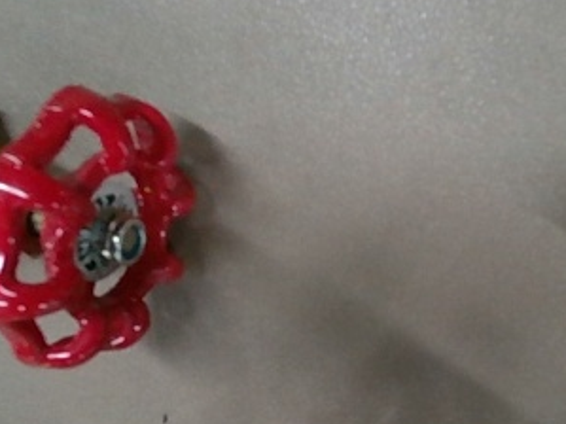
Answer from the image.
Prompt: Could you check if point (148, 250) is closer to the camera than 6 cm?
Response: no

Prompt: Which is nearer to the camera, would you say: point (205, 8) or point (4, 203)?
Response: point (4, 203)

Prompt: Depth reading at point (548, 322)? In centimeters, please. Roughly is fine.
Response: 14 cm

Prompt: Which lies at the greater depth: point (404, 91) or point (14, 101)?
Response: point (14, 101)

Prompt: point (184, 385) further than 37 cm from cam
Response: no

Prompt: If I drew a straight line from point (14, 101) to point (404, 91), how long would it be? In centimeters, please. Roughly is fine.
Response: 9 cm

